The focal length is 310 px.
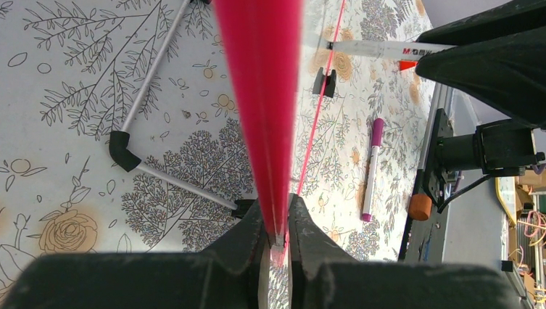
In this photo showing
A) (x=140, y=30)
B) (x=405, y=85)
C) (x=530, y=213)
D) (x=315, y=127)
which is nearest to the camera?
(x=140, y=30)

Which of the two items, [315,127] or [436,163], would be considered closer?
[315,127]

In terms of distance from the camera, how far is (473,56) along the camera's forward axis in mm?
155

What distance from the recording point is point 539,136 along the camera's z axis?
0.438 meters

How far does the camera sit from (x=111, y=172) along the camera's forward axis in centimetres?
19.1

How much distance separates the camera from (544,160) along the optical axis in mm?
431

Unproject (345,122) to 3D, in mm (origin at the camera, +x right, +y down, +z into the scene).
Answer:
(88, -39, 375)

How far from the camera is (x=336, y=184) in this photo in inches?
13.56

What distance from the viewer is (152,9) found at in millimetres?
224

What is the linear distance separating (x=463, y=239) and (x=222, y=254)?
2.196 ft

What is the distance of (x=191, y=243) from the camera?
22.0 centimetres

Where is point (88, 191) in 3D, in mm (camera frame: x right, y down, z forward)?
(-107, 22, 181)

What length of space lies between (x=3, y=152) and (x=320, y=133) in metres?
0.261

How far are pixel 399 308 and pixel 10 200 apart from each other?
192 mm

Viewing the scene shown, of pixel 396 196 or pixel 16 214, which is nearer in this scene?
pixel 16 214

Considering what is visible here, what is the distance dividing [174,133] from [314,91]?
0.560 feet

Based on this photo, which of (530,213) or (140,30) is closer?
(140,30)

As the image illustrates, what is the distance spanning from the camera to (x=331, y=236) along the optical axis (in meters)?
0.328

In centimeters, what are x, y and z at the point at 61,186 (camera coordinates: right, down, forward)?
(-11.6, 1.7, 17.3)

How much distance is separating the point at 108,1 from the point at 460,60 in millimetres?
214

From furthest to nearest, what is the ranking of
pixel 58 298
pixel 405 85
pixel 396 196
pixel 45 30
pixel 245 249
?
1. pixel 405 85
2. pixel 396 196
3. pixel 45 30
4. pixel 245 249
5. pixel 58 298

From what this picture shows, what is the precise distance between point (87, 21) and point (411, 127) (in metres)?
0.466

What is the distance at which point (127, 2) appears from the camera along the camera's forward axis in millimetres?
212
